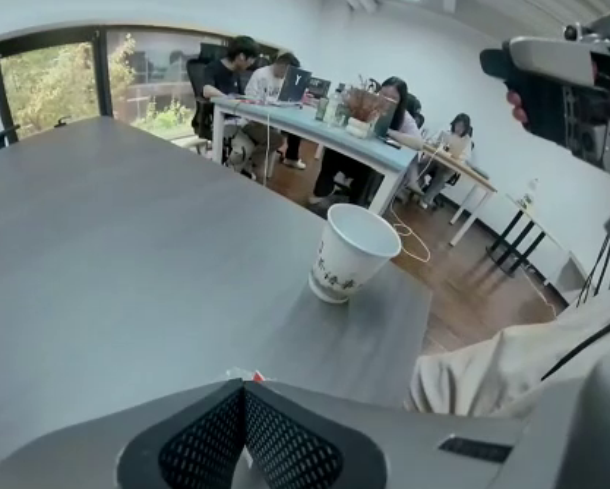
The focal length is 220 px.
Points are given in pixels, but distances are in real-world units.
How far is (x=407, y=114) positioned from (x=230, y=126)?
129.8cm

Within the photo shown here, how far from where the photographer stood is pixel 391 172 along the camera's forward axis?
0.972 meters

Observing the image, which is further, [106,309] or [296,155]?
[296,155]

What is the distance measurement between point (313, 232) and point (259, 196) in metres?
0.118

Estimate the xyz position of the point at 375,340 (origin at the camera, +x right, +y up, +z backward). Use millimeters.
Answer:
(80, -101, -230)

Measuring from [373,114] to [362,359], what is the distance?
1.173 meters

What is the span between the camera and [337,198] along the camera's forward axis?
224.7 cm

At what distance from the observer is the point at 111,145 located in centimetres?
41.5

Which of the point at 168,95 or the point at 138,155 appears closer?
the point at 138,155

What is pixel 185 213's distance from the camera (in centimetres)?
29.4

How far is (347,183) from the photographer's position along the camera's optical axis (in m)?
2.268

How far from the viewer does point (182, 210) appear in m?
0.296

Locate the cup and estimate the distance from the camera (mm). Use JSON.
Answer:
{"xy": [353, 252], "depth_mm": 204}

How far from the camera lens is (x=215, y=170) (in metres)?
0.420

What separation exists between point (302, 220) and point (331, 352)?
0.707ft

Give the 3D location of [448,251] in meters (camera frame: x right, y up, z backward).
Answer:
(1.570, -0.043, -2.343)

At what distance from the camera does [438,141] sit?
2.551 m

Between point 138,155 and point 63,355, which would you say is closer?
point 63,355
